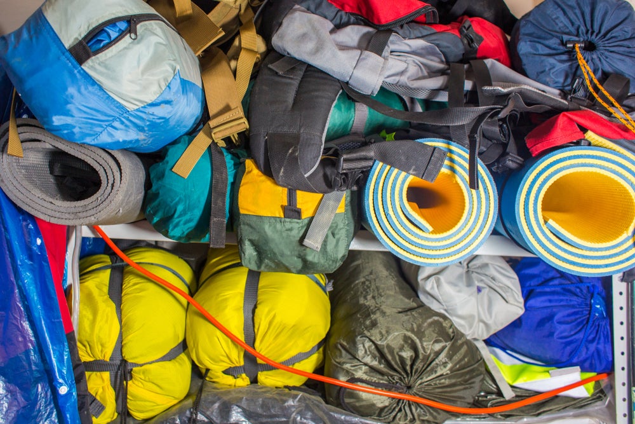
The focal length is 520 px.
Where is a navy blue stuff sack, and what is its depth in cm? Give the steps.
Pixel: (560, 320)
Opposite edges: (514, 270), (612, 367)
Size in pixels = sqrt((612 - 514)^2 + (367 - 270)^2) = 138 px
True size ≈ 25.4 cm
Distance = focal length * true size / size in pixels = 520 * 25.4 / 138 = 95.7 cm
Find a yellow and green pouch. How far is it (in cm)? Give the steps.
Pixel: (291, 225)
Opposite edges: (232, 208), (349, 243)
Size in pixels = sqrt((349 - 232)^2 + (243 - 208)^2) = 122 px
True size ≈ 17.2 cm
Distance = focal length * true size / size in pixels = 520 * 17.2 / 122 = 73.3 cm
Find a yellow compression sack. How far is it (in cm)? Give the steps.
Pixel: (258, 321)
Opposite edges: (188, 309), (325, 334)
Size in pixels = sqrt((325 - 188)^2 + (334 - 309)^2) = 139 px
True size ≈ 23.3 cm
Distance = focal length * true size / size in pixels = 520 * 23.3 / 139 = 87.2 cm
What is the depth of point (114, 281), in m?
0.863
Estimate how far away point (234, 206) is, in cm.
74.7
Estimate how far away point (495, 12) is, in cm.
83.3
